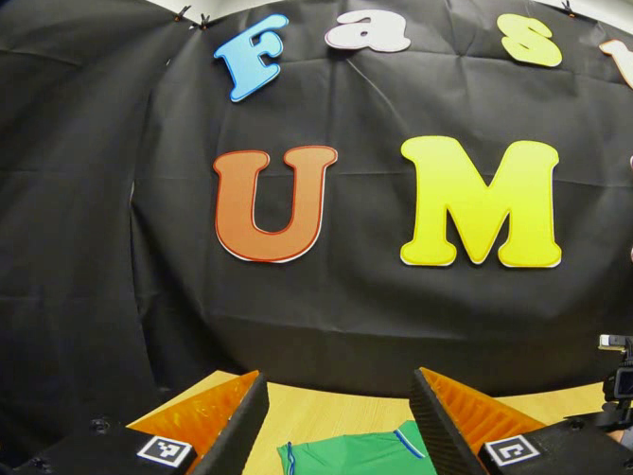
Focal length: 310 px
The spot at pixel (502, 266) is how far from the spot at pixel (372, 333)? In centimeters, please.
about 32cm
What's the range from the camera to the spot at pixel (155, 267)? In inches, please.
about 29in
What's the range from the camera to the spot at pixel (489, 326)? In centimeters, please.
about 52cm
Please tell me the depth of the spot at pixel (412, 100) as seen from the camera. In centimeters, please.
about 61cm
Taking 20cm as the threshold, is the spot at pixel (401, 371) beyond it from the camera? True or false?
true
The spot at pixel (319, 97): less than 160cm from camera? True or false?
true
